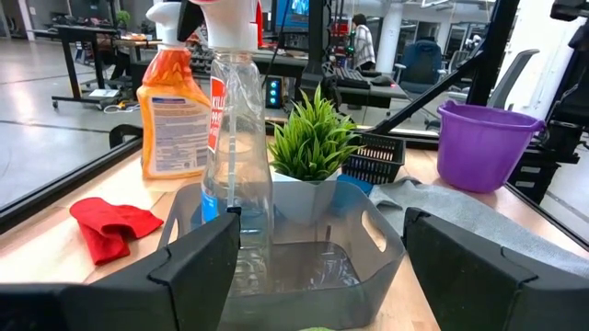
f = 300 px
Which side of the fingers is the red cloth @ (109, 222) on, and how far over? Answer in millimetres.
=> Around 214 millimetres to the left.
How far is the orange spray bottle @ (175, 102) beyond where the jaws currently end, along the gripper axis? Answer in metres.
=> 0.365 metres forward.
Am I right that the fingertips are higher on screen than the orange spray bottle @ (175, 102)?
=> No.
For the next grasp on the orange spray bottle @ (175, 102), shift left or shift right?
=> That's left.
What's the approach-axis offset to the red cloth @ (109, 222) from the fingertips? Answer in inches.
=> 7.2 inches.
